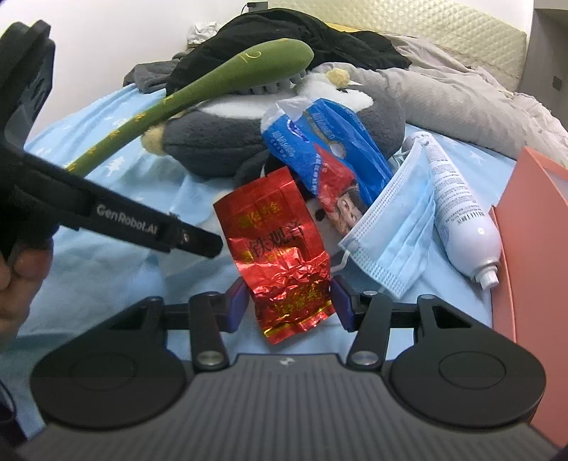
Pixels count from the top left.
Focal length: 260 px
<question>Were the crinkled red foil packet at (280, 255) and the light blue face mask swapped, would the camera then see the crinkled red foil packet at (280, 255) to the right or left of the light blue face mask?</question>
<answer>Right</answer>
<question>To slide the white tube toward the crinkled red foil packet at (280, 255), which way should I push it, left or right, from the camera's view?</question>
<answer>Left</answer>
